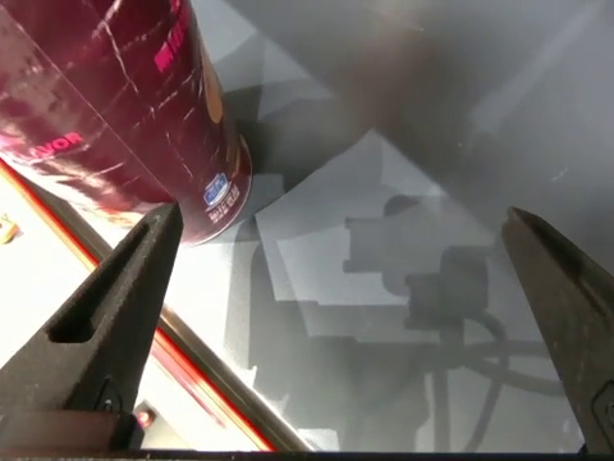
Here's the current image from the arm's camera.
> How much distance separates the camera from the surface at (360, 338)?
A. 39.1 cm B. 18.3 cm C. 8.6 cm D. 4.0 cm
B
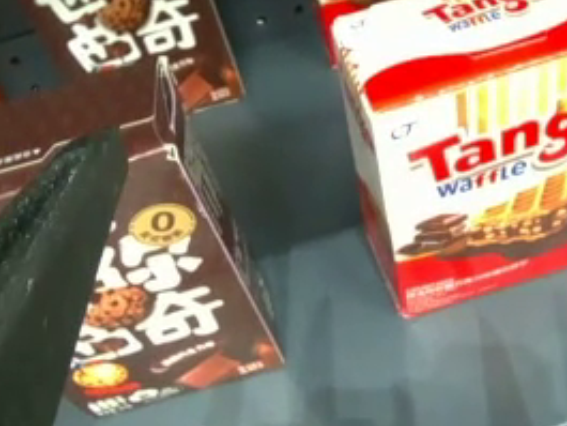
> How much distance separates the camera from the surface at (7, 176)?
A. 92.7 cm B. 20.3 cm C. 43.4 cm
B
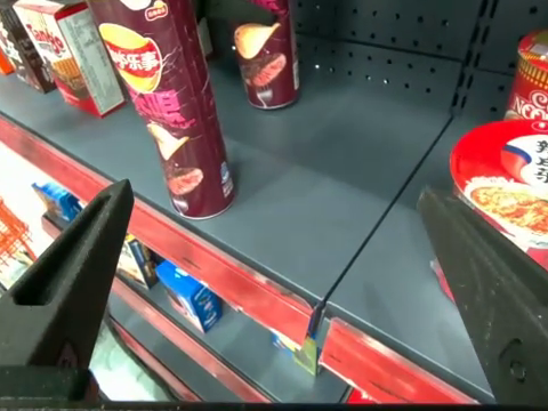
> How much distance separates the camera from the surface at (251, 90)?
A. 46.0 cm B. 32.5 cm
A
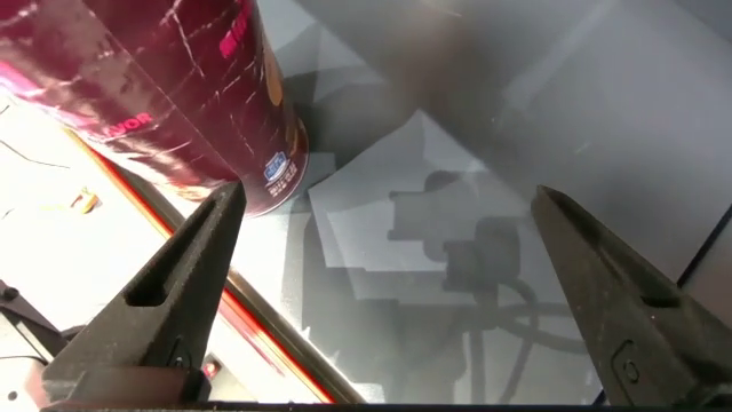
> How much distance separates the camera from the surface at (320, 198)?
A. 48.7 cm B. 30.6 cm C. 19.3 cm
C
